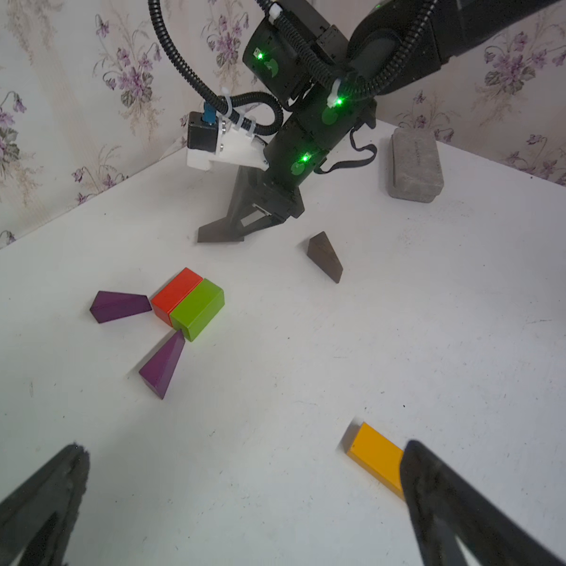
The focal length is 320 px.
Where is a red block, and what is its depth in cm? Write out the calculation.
Location: (169, 297)
Opposite edges: (159, 317), (190, 270)
Span in the image = √((190 - 159)² + (317 - 270)²) = 56 px
Actual span ≈ 6.3 cm
Depth = focal length × actual span / span in the image = 320 × 6.3 / 56 = 36.0 cm
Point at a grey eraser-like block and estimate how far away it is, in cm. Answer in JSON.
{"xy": [417, 183], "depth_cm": 47.8}
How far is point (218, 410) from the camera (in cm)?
31.5
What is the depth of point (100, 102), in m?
0.505
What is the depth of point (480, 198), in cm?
49.8
